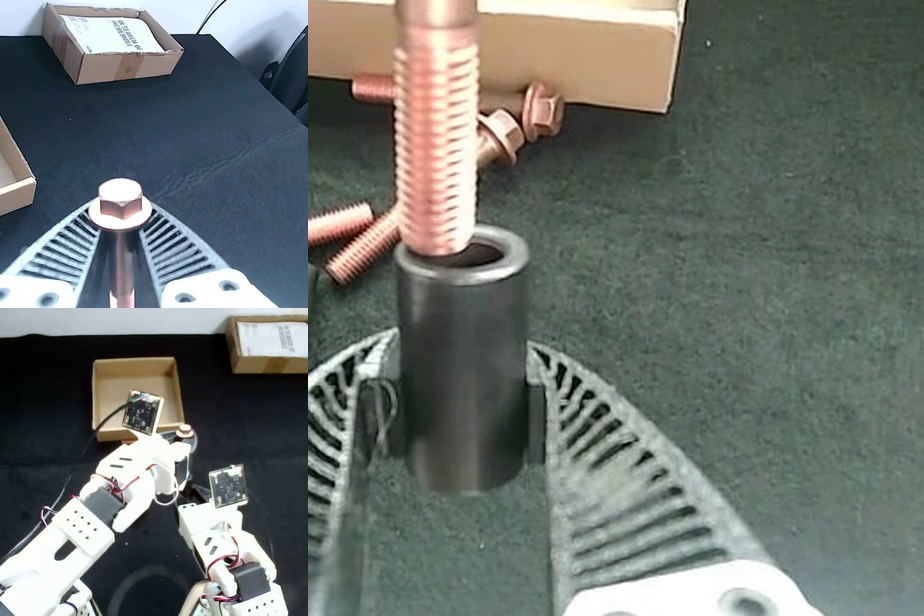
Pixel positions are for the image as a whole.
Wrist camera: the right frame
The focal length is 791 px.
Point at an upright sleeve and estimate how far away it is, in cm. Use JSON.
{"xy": [465, 376], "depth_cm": 11.4}
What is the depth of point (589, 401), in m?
0.113
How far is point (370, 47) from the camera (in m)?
0.271
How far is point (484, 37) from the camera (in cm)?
26.1
